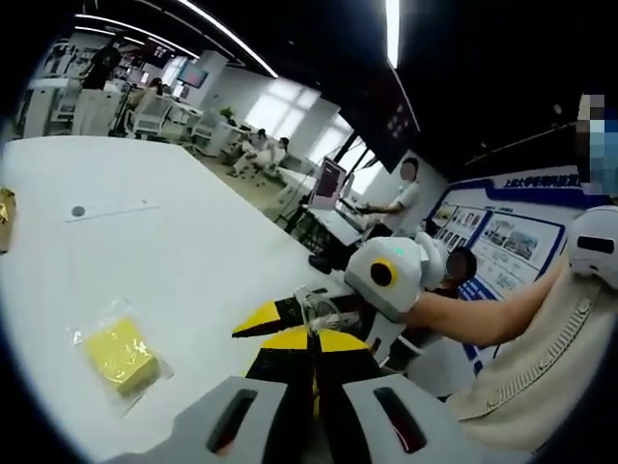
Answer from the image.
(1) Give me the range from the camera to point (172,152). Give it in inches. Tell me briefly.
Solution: Its depth is about 31.6in.
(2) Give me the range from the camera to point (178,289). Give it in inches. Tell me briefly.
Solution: Its depth is about 12.3in.
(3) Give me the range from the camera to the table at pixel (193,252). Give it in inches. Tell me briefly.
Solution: Its depth is about 16.5in.
